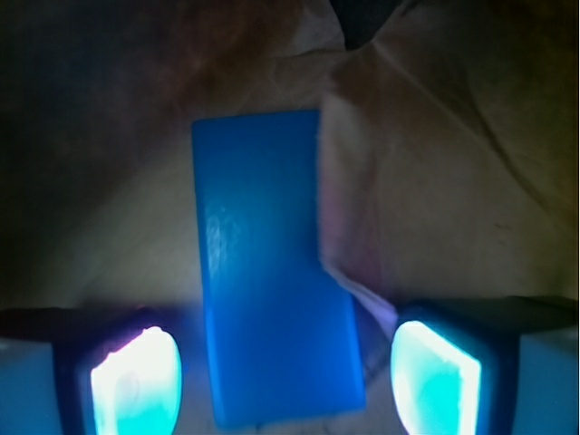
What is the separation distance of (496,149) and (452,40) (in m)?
0.029

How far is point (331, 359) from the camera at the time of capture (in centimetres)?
6.8

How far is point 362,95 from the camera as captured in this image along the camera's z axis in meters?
0.073

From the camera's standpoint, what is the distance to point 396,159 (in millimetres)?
73

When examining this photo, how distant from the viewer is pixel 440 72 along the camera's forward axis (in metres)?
0.071

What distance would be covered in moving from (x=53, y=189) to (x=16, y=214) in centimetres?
1.2

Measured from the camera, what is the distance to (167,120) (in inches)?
2.93

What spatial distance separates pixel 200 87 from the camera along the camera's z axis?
74mm

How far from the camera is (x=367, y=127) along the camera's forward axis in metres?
0.073

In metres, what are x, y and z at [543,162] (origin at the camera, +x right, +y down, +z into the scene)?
(0.067, -0.015, 0.069)

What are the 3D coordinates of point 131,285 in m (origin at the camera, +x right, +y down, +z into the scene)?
(-0.036, 0.016, 0.074)

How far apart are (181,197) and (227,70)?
0.034 meters

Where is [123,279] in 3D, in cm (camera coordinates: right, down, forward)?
(-3.8, 1.5, 7.4)

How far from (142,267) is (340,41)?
0.076 meters

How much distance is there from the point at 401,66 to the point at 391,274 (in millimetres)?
52

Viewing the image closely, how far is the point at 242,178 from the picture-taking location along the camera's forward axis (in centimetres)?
7.1

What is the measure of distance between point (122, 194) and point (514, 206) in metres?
0.099

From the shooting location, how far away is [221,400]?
2.64 inches
